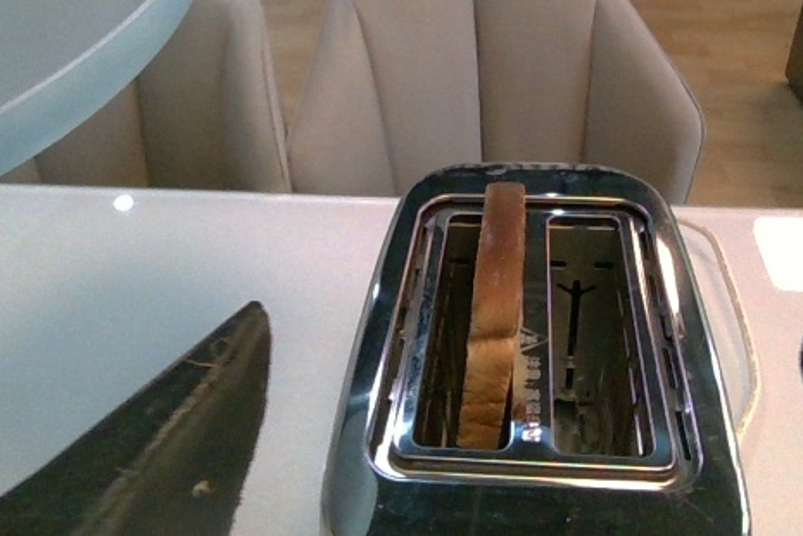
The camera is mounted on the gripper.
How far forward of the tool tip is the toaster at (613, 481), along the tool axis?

7.6 cm

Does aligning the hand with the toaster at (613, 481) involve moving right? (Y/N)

Y

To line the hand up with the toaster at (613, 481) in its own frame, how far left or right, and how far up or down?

right 3.8 cm / down 13.9 cm

